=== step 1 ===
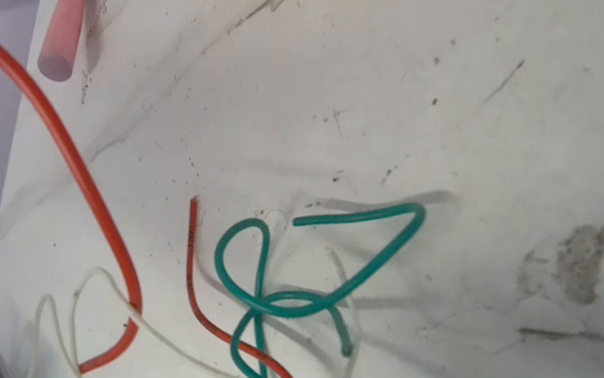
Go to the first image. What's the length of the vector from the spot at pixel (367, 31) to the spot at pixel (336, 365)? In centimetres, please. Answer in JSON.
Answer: {"answer_cm": 11.2}
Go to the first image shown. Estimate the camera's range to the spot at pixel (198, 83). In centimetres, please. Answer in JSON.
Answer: {"answer_cm": 25.6}
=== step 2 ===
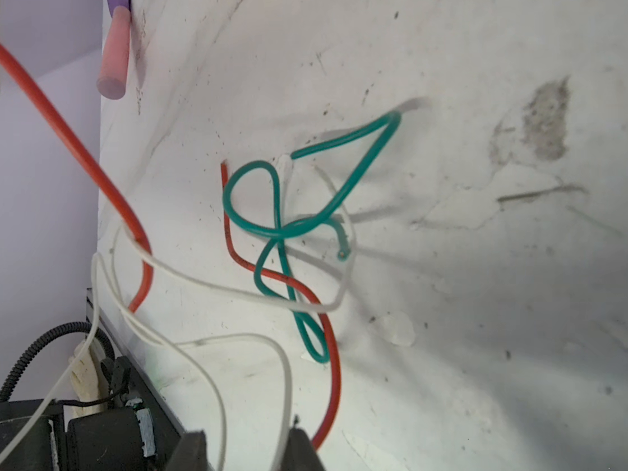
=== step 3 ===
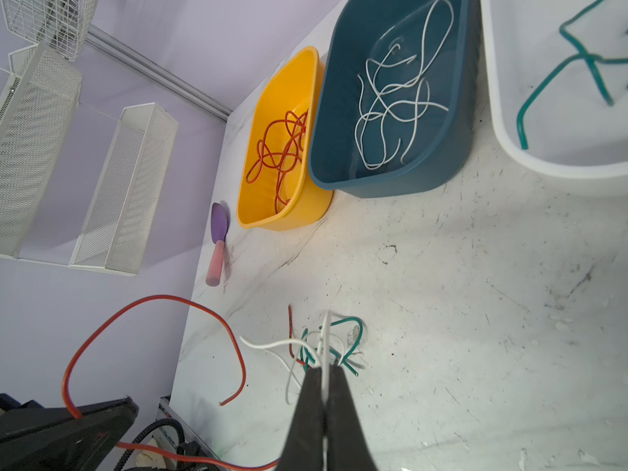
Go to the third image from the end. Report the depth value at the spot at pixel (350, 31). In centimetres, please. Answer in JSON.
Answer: {"answer_cm": 19.6}
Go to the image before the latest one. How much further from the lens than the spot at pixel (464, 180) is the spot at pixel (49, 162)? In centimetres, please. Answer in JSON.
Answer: {"answer_cm": 35.3}
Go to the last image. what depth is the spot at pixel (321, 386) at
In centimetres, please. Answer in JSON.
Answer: {"answer_cm": 8.2}
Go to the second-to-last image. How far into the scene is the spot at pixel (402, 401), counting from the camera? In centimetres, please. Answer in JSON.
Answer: {"answer_cm": 13.4}
